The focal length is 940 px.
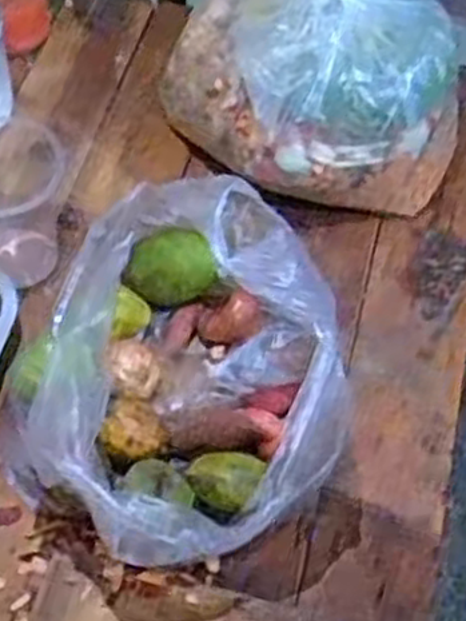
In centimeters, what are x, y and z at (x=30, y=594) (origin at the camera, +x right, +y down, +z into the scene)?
(-13.2, 18.4, 60.8)

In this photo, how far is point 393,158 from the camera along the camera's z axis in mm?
720

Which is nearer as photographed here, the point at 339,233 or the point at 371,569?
the point at 371,569

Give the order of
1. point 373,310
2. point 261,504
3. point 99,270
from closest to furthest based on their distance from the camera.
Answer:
1. point 261,504
2. point 99,270
3. point 373,310

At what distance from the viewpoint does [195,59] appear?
0.744 m

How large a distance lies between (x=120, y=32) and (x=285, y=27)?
0.258m

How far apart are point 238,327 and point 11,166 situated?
25.4 centimetres

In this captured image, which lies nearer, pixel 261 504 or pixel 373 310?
pixel 261 504

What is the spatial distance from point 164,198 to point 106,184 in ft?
0.468

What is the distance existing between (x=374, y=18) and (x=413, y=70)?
48 mm

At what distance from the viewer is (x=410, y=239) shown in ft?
2.573

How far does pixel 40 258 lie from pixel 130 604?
0.295m

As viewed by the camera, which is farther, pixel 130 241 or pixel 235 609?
pixel 130 241

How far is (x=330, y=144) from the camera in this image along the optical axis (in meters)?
0.702

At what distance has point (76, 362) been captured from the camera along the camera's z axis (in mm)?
619

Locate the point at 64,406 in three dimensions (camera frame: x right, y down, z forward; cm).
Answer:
(-10.5, 6.0, 58.3)

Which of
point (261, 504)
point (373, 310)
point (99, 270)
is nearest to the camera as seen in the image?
point (261, 504)

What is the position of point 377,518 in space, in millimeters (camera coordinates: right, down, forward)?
(97, 141, 644)

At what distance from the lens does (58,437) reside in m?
0.552

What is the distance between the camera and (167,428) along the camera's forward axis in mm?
656

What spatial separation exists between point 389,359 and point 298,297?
144 mm

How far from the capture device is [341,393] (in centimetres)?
57.3

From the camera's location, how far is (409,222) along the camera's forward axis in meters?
0.792
